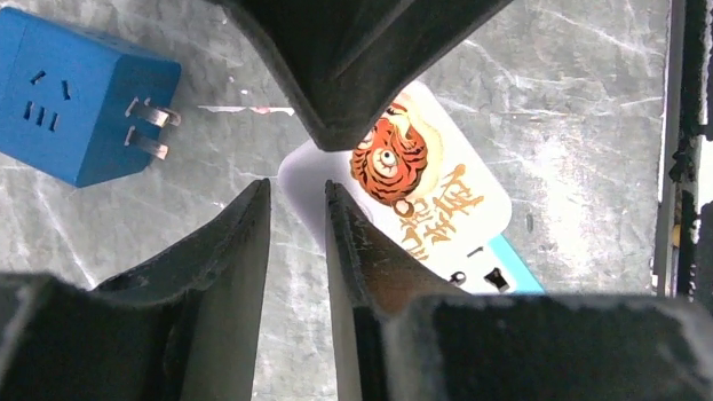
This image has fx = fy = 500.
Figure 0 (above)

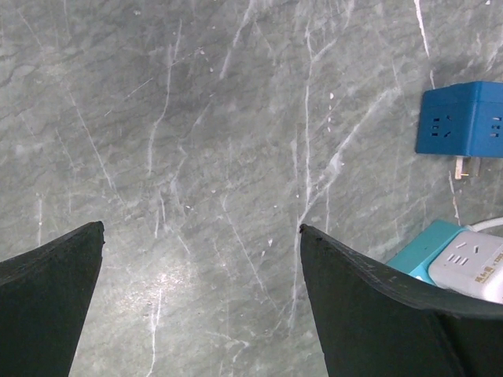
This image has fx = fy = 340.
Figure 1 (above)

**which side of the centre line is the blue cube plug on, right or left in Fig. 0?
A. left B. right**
A

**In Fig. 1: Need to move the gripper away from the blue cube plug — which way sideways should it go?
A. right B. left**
B

